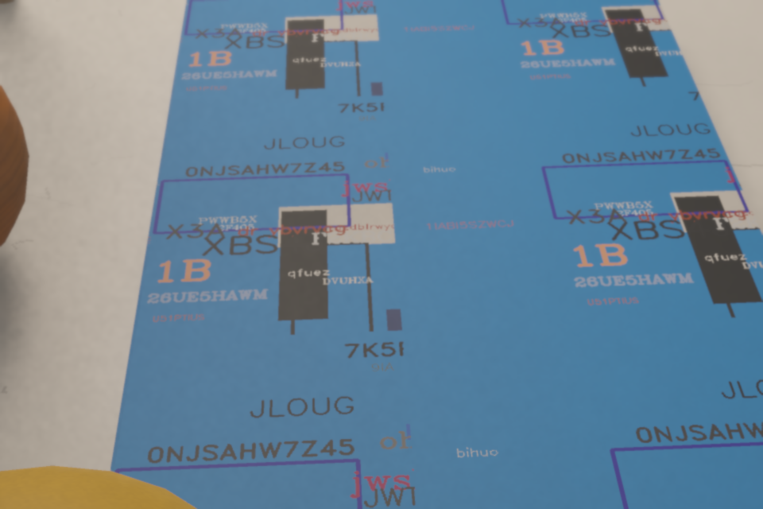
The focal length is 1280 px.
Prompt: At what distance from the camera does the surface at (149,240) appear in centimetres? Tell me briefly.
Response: The estimated depth of the surface at (149,240) from the camera is 29.2 centimetres.

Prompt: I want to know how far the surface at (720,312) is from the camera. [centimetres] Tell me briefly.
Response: Measured from the camera, the surface at (720,312) is 26.8 centimetres away.

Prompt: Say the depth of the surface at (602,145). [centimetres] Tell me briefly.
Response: The surface at (602,145) has a depth from the camera of 31.7 centimetres.

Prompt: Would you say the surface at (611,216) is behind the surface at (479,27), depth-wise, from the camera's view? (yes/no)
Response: no

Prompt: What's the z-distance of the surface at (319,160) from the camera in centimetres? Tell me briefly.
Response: Seen from the camera, the surface at (319,160) lies at a depth of 31.4 centimetres.

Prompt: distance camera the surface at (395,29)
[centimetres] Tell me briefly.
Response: The surface at (395,29) sits 36.5 centimetres from the camera.

